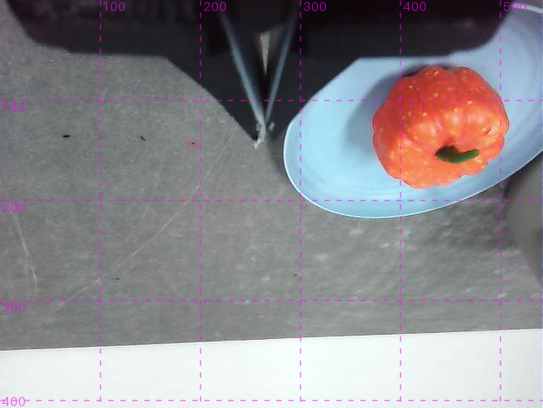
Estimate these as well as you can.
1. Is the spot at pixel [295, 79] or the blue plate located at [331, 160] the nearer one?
the spot at pixel [295, 79]
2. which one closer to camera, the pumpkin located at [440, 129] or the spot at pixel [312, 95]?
the spot at pixel [312, 95]
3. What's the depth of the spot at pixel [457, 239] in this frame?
about 0.456 m
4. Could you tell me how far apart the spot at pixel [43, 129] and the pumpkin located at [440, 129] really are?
about 0.263 m
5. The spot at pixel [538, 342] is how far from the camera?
about 0.812 m
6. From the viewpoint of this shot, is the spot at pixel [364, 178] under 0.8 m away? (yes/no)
yes
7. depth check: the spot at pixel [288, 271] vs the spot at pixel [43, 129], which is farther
the spot at pixel [288, 271]
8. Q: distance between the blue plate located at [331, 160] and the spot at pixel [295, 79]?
about 0.235 m
